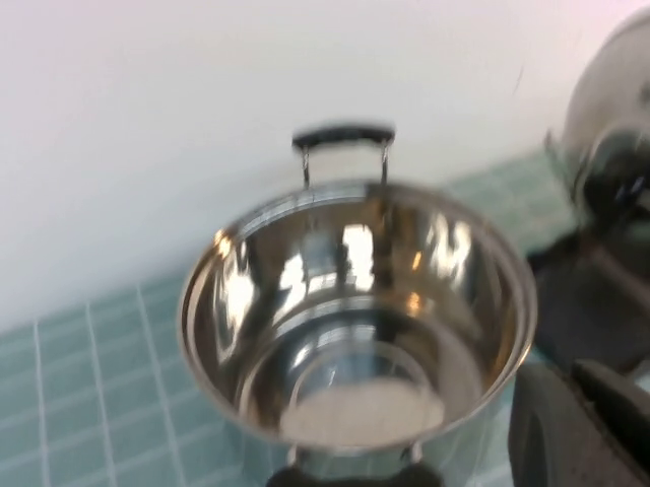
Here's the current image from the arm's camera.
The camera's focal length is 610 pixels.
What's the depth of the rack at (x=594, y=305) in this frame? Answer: The depth is 22.5 inches.
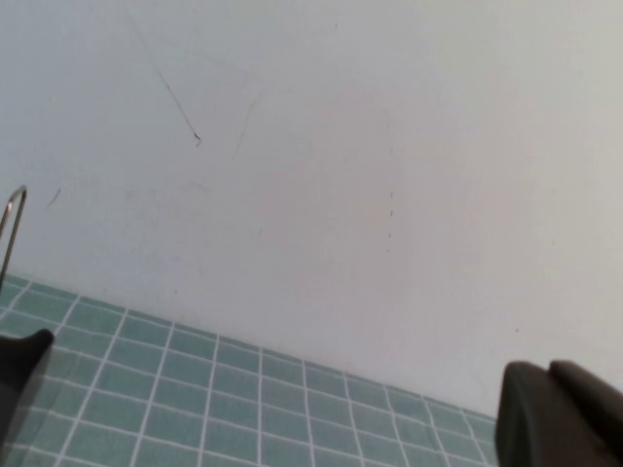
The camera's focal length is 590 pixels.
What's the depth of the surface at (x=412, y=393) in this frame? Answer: The depth is 26.5 inches.
